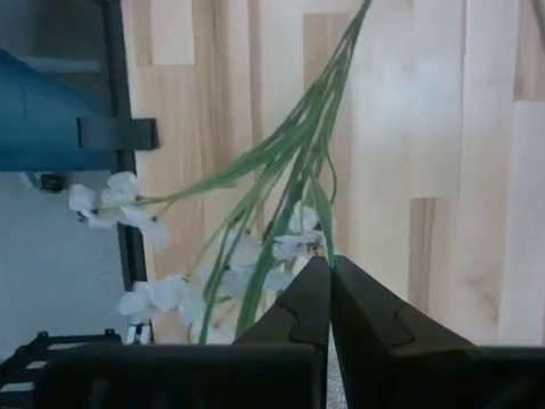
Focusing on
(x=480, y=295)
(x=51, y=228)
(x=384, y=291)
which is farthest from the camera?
(x=51, y=228)

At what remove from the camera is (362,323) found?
0.069m

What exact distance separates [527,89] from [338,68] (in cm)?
16.1

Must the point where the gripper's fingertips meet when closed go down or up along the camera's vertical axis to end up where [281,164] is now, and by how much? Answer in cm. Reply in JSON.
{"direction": "up", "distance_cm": 5.3}

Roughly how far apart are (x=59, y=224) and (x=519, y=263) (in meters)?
1.197

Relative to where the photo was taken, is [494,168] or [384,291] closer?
[384,291]

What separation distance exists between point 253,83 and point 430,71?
14.6 cm

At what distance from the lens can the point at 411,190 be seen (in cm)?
31.1

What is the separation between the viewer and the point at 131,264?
324 millimetres

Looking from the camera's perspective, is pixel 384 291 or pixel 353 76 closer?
pixel 384 291

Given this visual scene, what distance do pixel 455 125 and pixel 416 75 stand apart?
54mm

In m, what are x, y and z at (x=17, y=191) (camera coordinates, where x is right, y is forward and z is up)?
(-0.759, 1.134, 0.039)

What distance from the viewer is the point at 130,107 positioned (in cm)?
30.4

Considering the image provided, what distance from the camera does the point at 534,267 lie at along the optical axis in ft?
1.049

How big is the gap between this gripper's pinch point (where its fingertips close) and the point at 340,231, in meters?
0.213

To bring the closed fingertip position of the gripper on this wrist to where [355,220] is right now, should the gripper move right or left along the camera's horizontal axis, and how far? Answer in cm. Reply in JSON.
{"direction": "right", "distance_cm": 5.6}

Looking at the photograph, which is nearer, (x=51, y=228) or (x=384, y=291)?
(x=384, y=291)

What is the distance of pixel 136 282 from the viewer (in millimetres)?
326

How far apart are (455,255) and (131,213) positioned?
28.4cm

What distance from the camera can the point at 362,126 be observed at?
303 mm

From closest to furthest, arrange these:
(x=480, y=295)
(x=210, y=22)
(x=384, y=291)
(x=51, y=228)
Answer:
(x=384, y=291) < (x=210, y=22) < (x=480, y=295) < (x=51, y=228)

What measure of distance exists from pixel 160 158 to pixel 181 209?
0.149ft

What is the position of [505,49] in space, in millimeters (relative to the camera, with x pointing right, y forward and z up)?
(192, 292, 128)

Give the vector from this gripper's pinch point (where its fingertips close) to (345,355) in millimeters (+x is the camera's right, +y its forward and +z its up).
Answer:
(0, -25, -15)

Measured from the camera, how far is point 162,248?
321 mm

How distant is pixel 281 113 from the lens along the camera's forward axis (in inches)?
11.92

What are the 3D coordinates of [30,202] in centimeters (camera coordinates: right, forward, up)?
(-72.5, 113.8, 0.5)
